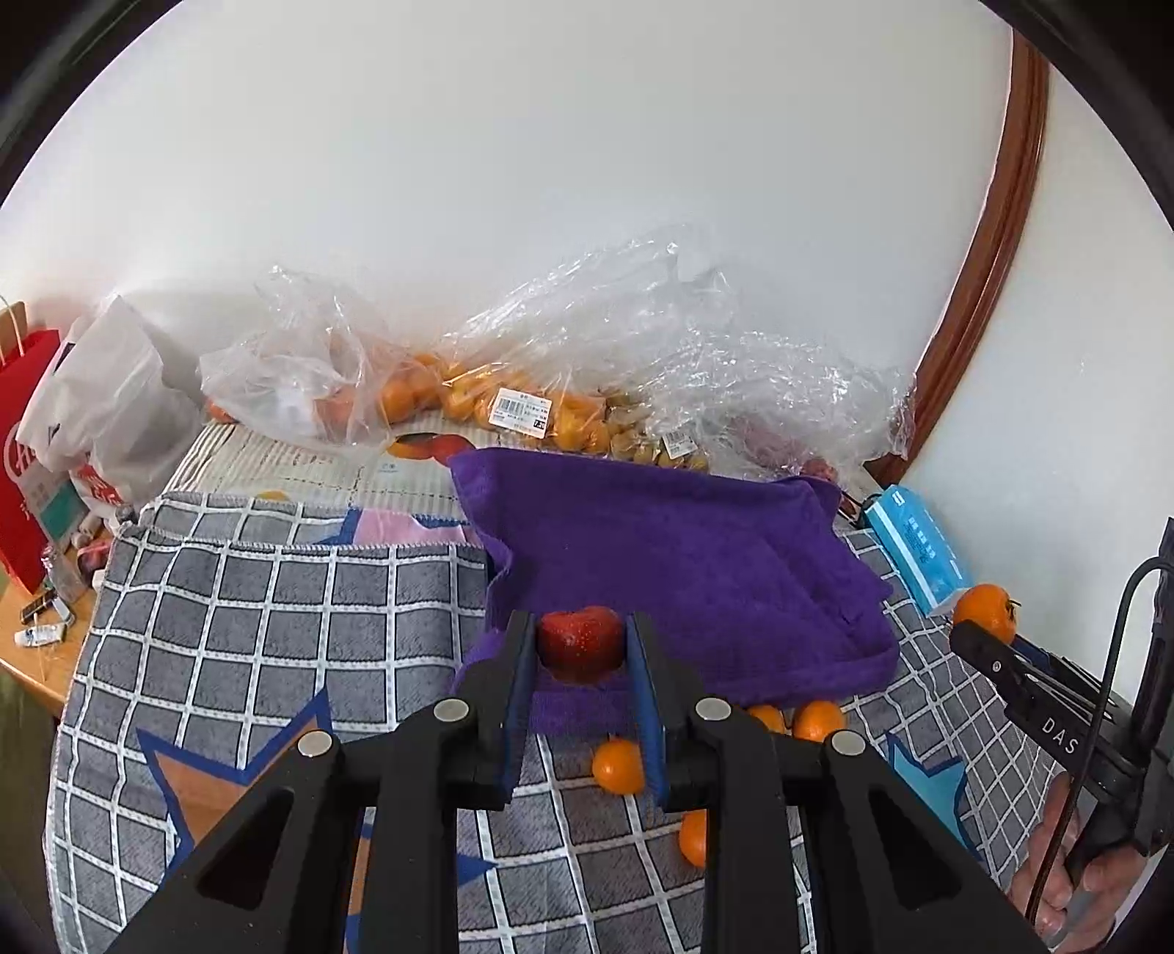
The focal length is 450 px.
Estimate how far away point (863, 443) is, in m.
0.534
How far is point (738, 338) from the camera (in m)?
0.396
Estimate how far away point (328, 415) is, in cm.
32.2
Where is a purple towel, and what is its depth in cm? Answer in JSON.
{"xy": [743, 577], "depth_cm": 35.6}
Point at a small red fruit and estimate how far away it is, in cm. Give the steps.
Position in the image: (580, 647)
Opposite edges: (580, 609), (580, 684)
Span in pixels = 684 − 609 = 75 px
True span ≈ 2.1 cm
Depth = focal length × true span ÷ span in pixels = 450 × 2.1 ÷ 75 = 12.6 cm
